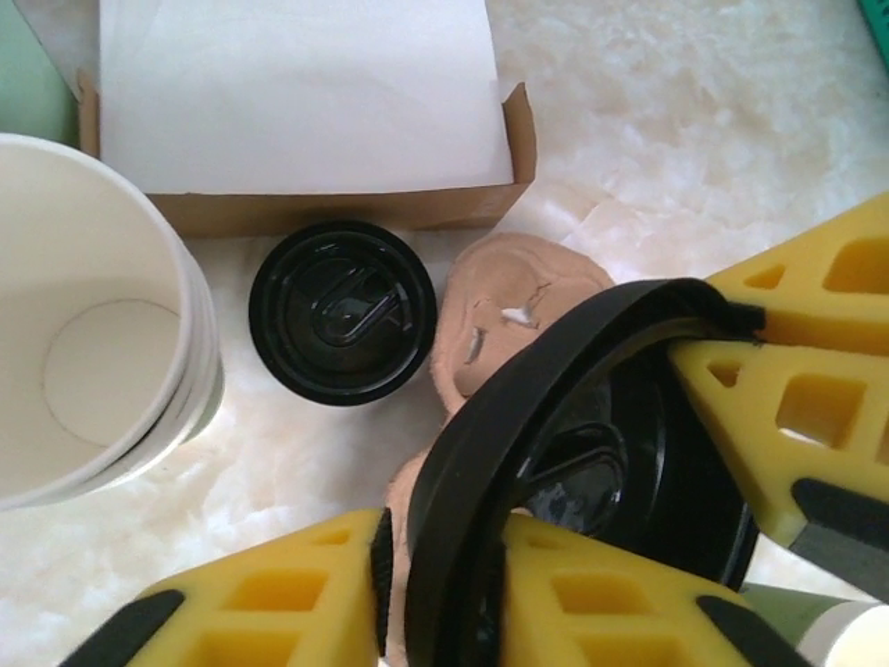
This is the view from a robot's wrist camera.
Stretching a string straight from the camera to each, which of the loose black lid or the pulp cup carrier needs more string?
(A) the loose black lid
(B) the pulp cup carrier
(B)
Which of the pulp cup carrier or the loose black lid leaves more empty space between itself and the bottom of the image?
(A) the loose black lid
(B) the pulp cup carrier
(B)
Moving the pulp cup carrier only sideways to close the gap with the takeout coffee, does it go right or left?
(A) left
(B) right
(A)
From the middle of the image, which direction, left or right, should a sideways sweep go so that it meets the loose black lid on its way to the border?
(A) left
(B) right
(B)
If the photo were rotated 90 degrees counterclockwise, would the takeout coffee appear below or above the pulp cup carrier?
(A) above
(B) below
(B)
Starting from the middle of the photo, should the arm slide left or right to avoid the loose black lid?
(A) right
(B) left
(B)
